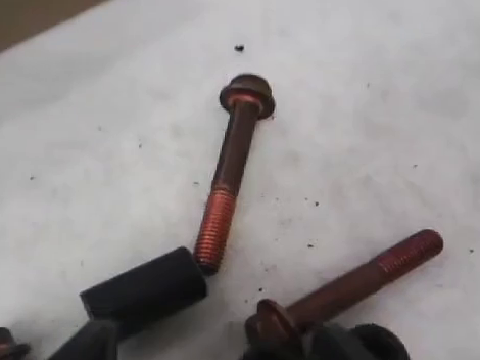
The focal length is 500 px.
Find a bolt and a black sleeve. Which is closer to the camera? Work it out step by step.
Bolt: pixel (235, 169), depth ≈ 17.3 cm
Black sleeve: pixel (144, 291), depth ≈ 14.4 cm
Compare the depths: 14.4 < 17.3
Closer to the camera: black sleeve
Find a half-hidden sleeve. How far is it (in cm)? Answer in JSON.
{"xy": [389, 347], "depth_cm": 13.7}
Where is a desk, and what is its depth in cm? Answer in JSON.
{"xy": [414, 113], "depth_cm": 20.1}
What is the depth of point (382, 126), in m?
0.197
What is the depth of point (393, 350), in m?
0.137
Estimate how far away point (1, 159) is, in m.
0.177
